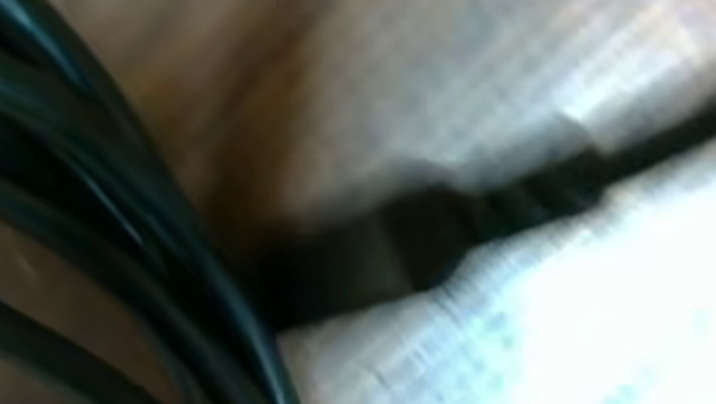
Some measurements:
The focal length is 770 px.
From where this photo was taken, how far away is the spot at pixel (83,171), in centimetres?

7.5 centimetres

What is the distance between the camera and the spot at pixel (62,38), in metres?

0.072 metres

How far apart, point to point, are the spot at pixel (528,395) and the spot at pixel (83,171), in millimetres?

58 millimetres

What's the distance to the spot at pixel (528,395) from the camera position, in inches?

3.7 inches

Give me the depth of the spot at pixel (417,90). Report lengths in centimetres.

8.1 centimetres

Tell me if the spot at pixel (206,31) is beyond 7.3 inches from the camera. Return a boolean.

False

